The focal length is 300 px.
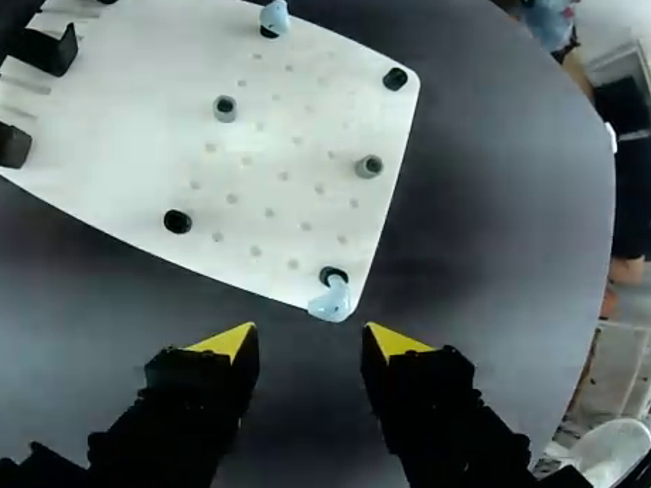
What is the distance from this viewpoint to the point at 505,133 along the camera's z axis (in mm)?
198

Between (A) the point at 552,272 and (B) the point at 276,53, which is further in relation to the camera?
(A) the point at 552,272

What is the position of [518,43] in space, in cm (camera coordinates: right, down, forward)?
(20.7, -20.6, 21.3)

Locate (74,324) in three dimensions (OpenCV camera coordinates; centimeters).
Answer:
(-14.1, 5.0, 12.1)

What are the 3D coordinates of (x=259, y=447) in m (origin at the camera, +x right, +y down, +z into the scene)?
(-0.039, 0.127, 0.151)

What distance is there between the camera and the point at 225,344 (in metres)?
0.093

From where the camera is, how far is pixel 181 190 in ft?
0.437

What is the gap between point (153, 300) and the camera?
5.32 inches

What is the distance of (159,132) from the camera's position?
12.8 centimetres

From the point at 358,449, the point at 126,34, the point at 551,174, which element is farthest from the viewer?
the point at 551,174

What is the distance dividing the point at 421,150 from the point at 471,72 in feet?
0.318

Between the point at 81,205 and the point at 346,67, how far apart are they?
0.169 meters

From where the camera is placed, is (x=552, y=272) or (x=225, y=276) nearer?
(x=225, y=276)

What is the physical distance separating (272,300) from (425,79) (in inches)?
6.82

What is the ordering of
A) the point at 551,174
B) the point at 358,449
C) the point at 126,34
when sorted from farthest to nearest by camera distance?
the point at 551,174 → the point at 358,449 → the point at 126,34

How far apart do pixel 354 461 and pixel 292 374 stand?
90 mm

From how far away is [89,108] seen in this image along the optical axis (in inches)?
4.52

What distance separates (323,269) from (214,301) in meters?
0.058

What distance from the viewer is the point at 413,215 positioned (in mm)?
173

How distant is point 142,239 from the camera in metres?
0.129

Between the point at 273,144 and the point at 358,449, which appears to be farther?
the point at 358,449

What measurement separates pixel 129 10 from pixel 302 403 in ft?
0.879

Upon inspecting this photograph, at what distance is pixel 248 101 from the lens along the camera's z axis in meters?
0.140
